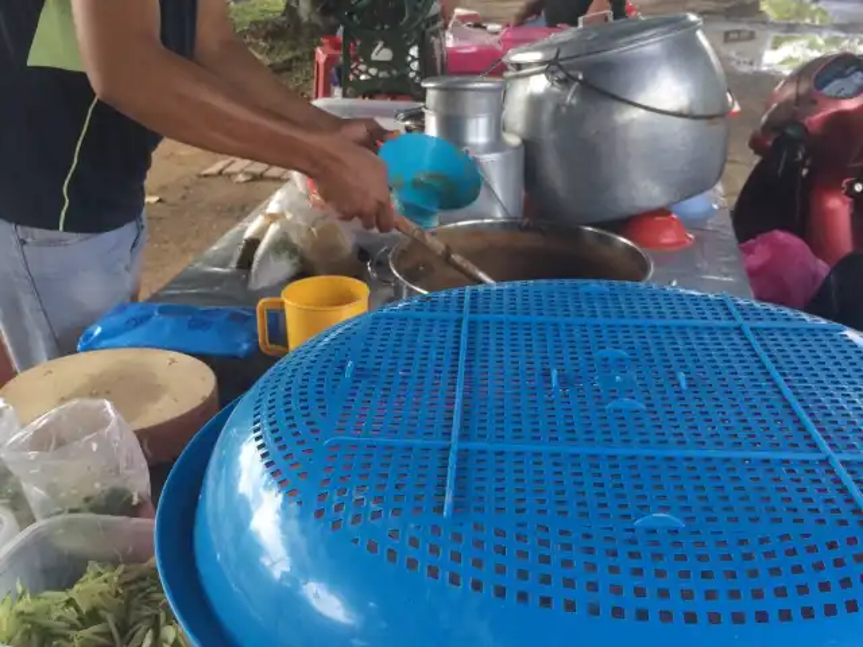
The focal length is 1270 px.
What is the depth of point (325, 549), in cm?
103.1
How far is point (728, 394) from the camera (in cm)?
112.2
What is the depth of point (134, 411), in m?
1.435
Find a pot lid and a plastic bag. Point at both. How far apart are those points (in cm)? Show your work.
Pot lid: at (602, 38), depth ≈ 179.1 cm
Plastic bag: at (175, 329), depth ≈ 162.9 cm
Offset in the image plane ≈ 70.4 cm
Depth offset = 179.1 - 162.9 = 16.2 cm
Total distance = √(offset in the image plane² + depth offset²) = √(70.4² + 16.2²) = 72.2 cm
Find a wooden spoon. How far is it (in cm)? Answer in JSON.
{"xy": [441, 250], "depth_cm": 162.4}
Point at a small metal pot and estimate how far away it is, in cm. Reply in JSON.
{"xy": [517, 255], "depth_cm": 174.1}
